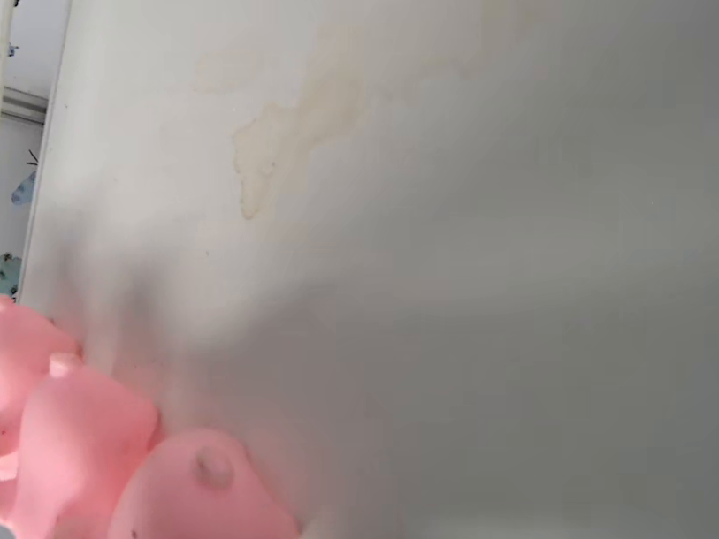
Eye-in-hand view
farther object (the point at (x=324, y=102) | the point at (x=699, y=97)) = point at (x=324, y=102)
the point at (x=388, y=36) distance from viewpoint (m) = 0.10
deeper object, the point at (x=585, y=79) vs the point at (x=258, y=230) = point at (x=258, y=230)
